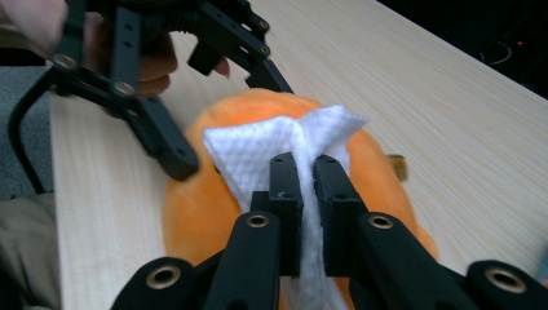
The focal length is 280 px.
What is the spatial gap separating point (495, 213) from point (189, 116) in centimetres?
29.7

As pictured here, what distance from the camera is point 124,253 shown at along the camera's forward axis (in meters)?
0.184

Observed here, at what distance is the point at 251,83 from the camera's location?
19.0 cm

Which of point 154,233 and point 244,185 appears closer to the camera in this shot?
point 244,185

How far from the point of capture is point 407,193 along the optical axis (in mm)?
250

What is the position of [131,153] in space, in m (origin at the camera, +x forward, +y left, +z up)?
(0.240, 0.122, 0.002)

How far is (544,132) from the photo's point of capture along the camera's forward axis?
0.347m

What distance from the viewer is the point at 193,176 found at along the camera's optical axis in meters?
0.115

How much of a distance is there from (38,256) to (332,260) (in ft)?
1.044

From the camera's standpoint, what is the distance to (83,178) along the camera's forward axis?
8.57 inches

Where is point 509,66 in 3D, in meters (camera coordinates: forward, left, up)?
(1.410, -1.200, 0.453)

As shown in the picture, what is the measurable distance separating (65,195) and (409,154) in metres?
0.305

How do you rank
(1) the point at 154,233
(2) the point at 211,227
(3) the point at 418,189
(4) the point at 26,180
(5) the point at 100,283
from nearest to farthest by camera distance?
(2) the point at 211,227 < (5) the point at 100,283 < (1) the point at 154,233 < (3) the point at 418,189 < (4) the point at 26,180

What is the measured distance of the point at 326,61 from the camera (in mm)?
394

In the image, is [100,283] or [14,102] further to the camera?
[14,102]

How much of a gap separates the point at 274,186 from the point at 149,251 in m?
0.146

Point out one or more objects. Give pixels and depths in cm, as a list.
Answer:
- folded white wipe (259,151): 10.7 cm

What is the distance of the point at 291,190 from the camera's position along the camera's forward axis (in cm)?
7.8
